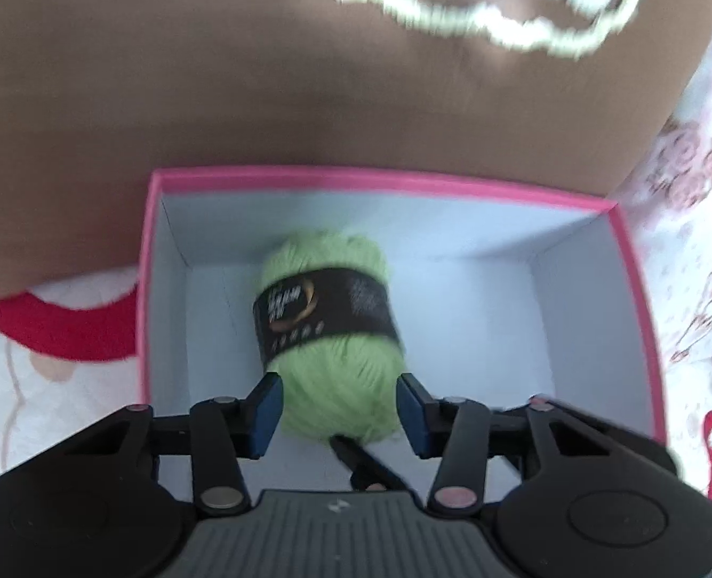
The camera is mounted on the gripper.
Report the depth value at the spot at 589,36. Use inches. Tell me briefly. The estimated depth of the spot at 589,36 from the camera is 5.2 in.
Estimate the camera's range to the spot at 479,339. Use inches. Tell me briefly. Looking through the camera, the spot at 479,339 is about 11.5 in away.
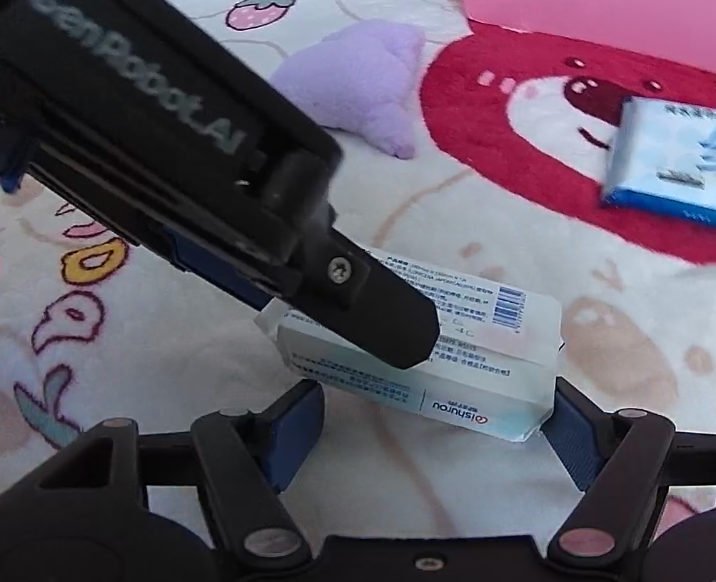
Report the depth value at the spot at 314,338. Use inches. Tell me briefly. The estimated depth of the spot at 314,338 from the camera is 5.7 in.
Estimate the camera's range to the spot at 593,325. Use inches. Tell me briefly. Looking through the camera, the spot at 593,325 is about 7.1 in away.
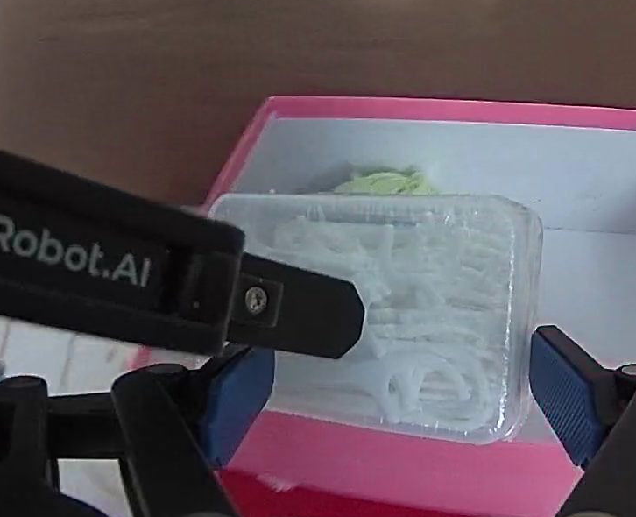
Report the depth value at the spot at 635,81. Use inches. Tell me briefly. The estimated depth of the spot at 635,81 from the camera is 12.9 in.
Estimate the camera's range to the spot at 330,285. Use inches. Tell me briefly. Looking through the camera, the spot at 330,285 is about 4.7 in away.
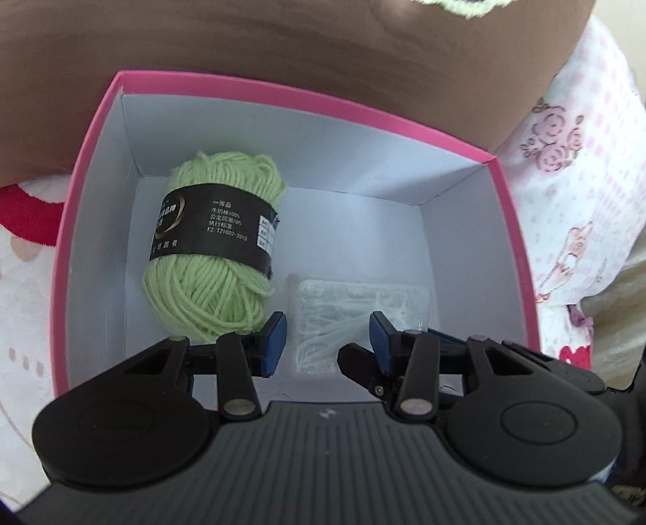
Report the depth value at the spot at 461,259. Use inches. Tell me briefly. The estimated depth of the spot at 461,259 from the camera is 10.4 in.
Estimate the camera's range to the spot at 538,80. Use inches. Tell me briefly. Looking through the camera, the spot at 538,80 is about 6.9 in away.
